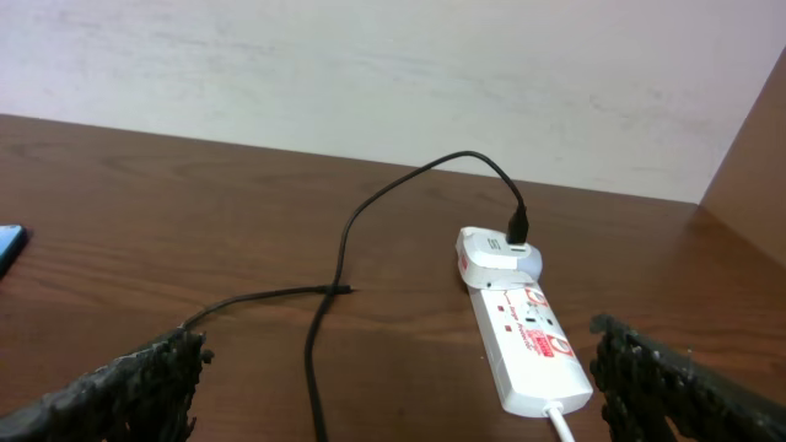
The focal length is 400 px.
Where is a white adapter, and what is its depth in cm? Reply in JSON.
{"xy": [544, 388], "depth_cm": 26.2}
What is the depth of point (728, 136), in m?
0.57
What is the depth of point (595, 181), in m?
0.61
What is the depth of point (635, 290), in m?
0.41
